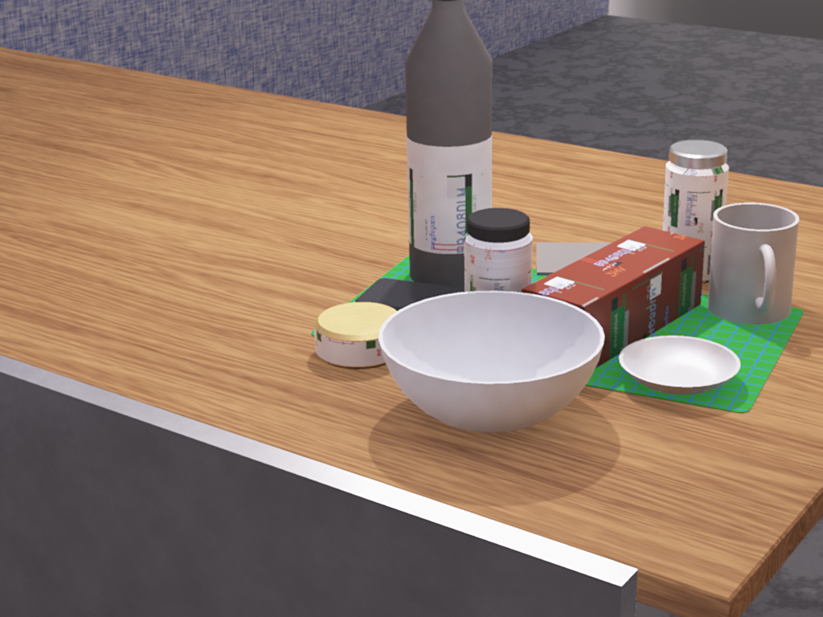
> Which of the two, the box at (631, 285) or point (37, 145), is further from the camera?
point (37, 145)
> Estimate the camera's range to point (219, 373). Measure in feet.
4.5
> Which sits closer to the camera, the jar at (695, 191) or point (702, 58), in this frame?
jar at (695, 191)
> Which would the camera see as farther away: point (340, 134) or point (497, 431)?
point (340, 134)
